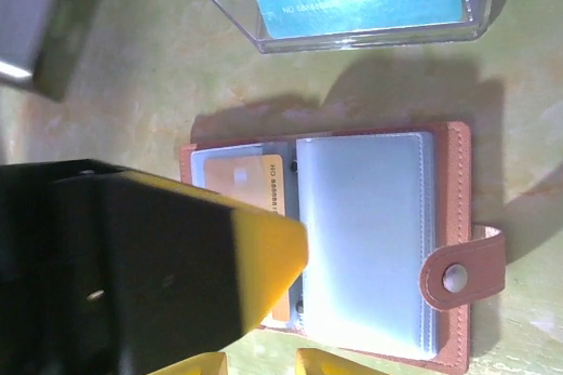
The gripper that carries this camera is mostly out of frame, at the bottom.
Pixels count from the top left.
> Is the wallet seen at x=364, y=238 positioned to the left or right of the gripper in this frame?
Right.
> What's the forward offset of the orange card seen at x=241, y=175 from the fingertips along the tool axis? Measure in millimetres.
138 millimetres.
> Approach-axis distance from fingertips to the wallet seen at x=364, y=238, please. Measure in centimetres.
9.0 centimetres.
